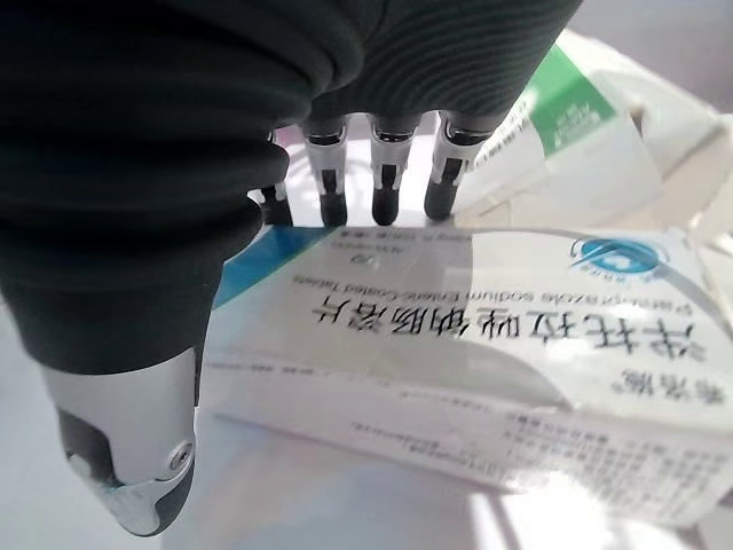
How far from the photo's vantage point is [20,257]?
40 mm

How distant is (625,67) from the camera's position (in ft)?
0.404

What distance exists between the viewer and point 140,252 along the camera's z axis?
4.4 cm

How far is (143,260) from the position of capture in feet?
0.145

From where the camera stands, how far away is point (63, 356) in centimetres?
4.9

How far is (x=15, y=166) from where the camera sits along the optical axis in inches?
1.40

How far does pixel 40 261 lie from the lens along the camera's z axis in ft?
0.133
